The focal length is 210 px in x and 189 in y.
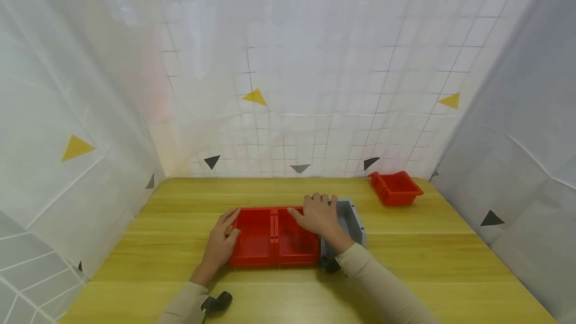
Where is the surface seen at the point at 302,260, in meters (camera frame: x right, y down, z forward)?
(0.048, 0.253, 0.504)

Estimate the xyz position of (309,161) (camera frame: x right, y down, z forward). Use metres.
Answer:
(0.100, -0.007, 0.784)

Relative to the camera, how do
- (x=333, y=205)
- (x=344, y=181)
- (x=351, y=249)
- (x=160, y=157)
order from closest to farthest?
1. (x=351, y=249)
2. (x=333, y=205)
3. (x=160, y=157)
4. (x=344, y=181)

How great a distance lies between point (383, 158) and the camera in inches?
30.61

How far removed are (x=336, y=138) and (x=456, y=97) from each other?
36.0cm

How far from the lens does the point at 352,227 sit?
1.945 ft

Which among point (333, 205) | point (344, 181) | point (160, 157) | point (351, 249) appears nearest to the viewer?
point (351, 249)

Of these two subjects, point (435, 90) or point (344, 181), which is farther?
point (344, 181)

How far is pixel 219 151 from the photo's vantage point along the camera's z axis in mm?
759

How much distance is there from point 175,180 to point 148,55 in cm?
47.8

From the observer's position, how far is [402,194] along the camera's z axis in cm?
66.3

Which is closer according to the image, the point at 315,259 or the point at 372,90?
the point at 315,259

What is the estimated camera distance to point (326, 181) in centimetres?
82.1

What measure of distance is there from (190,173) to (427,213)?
0.83 metres

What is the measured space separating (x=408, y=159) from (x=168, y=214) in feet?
2.79

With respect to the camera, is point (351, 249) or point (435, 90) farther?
point (435, 90)

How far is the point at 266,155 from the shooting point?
770mm

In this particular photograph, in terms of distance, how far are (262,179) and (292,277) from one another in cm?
41.7

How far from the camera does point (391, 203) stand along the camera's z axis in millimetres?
683

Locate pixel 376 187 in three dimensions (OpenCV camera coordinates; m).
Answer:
(0.328, 0.092, 0.739)

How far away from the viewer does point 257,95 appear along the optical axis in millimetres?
630

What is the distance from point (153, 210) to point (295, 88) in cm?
61.6

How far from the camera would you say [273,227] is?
1.775ft
